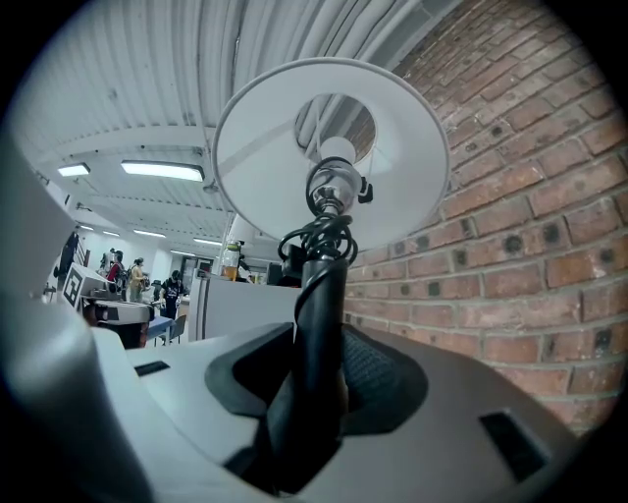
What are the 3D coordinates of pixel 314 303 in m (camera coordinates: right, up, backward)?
(-0.001, -0.033, -0.094)

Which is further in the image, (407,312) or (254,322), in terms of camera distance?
(254,322)

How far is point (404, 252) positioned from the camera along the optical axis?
38.1 centimetres

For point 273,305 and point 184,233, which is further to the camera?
point 184,233

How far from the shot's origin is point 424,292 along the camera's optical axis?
308mm

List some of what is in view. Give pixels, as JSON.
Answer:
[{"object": "socket", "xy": [330, 189]}]

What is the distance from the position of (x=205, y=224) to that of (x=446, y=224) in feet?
14.251

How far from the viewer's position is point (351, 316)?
0.557 meters

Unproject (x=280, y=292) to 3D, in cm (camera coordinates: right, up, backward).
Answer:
(-14.2, -15.9, -57.1)

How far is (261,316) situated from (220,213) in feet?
10.055

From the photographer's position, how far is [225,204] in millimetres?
2502

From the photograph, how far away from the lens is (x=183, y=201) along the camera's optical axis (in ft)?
7.617

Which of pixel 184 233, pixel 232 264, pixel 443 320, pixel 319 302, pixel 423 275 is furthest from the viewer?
pixel 184 233

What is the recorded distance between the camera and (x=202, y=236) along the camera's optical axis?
3459mm

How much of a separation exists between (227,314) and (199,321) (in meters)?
0.107

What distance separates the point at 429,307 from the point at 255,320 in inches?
21.98

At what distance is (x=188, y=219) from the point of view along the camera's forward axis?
9.686 feet

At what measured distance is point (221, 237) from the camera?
12.005ft
